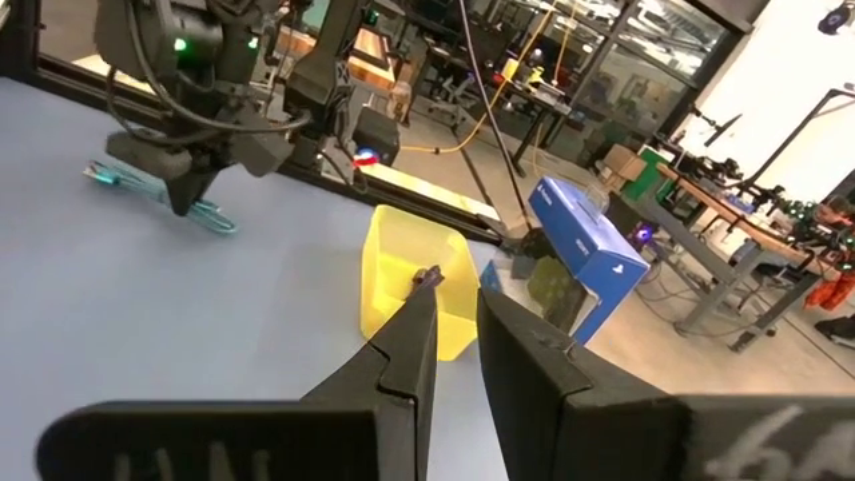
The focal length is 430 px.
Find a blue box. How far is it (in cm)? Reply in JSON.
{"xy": [601, 259], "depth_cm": 40.7}
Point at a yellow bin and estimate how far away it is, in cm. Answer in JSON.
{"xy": [410, 245], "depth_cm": 56.9}
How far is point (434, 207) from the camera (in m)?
0.729
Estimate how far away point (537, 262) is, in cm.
51.4
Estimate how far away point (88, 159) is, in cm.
47.4
